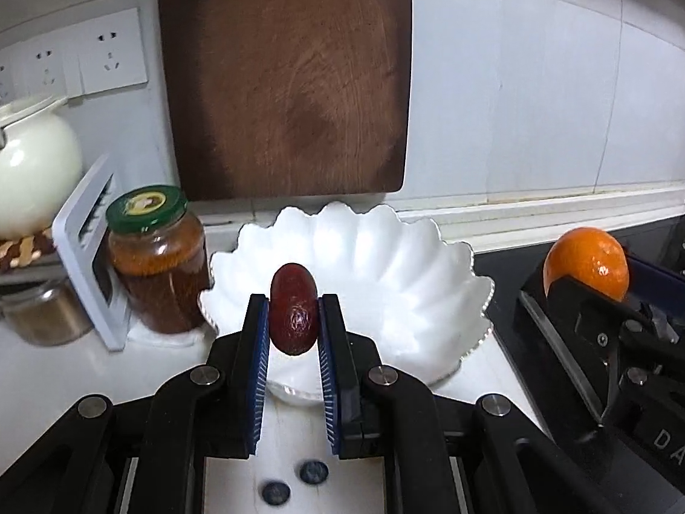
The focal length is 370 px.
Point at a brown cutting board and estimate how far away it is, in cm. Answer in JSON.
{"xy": [285, 42], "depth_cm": 35.6}
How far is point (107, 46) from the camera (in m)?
0.362
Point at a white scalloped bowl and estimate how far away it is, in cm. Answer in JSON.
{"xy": [412, 277], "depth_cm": 41.8}
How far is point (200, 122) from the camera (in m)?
0.394
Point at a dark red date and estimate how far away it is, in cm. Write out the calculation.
Pixel: (292, 308)
Endpoints: (269, 309), (318, 309)
Span in the image = 318 - 269 = 49 px
True span ≈ 1.6 cm
Distance = focal length · true span / span in the image = 370 · 1.6 / 49 = 12.1 cm
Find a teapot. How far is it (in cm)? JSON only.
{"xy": [16, 169], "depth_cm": 28.1}
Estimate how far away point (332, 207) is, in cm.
47.1
